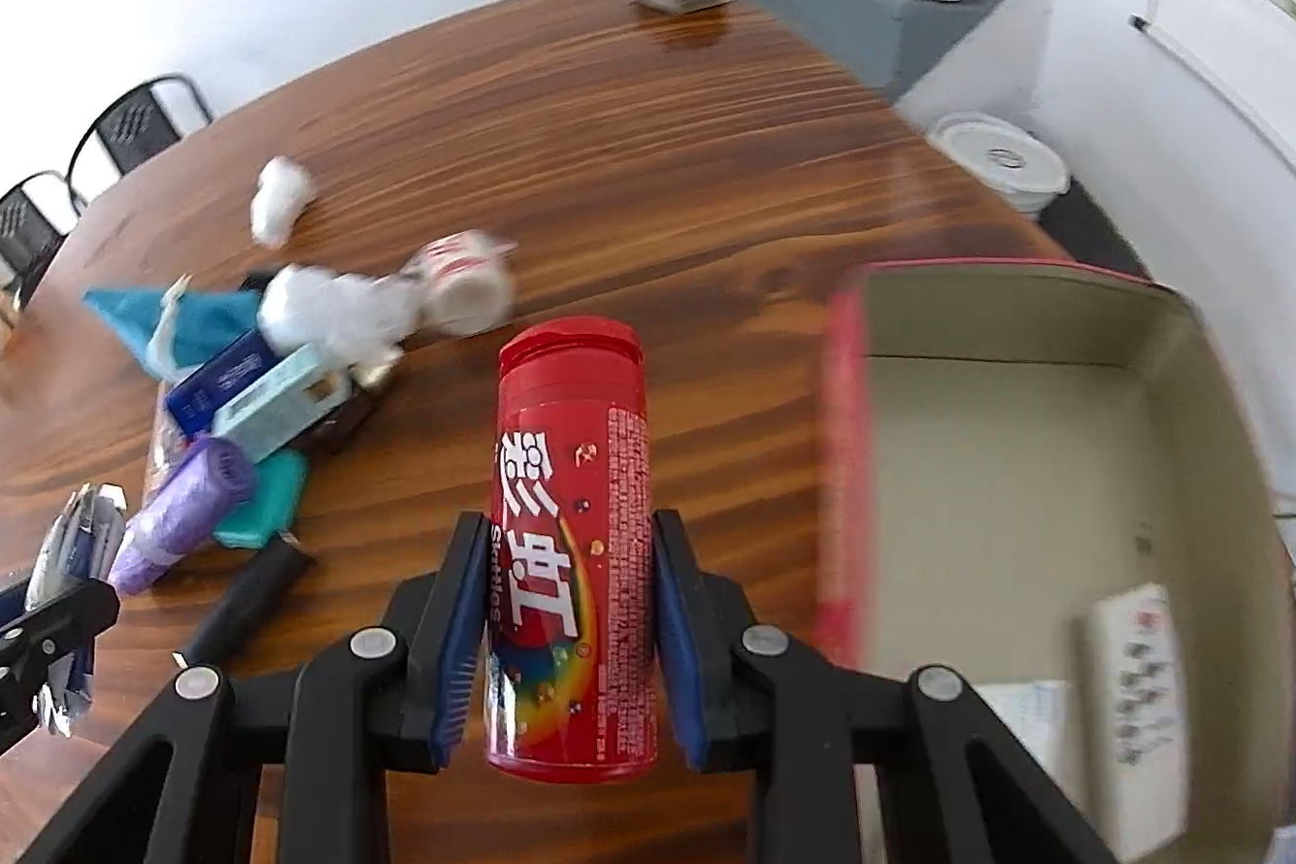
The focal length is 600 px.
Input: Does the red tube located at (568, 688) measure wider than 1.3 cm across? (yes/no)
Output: yes
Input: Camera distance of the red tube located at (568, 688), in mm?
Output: 89 mm
